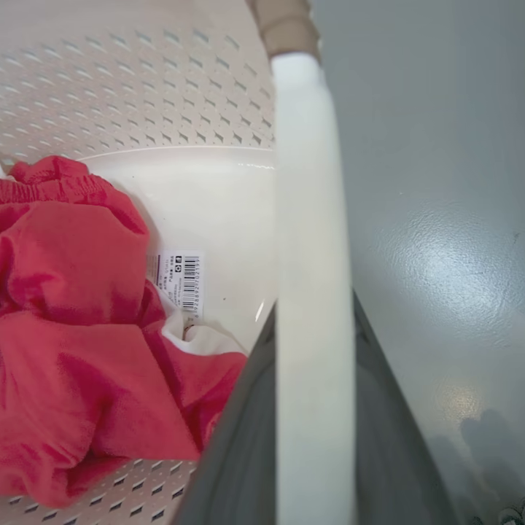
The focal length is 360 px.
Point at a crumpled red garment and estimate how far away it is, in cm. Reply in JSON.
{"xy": [24, 321], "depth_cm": 14.7}
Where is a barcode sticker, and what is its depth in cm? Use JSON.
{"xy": [182, 281], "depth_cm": 22.9}
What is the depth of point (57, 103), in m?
0.175
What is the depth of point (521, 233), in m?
0.192
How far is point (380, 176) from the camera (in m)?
0.211
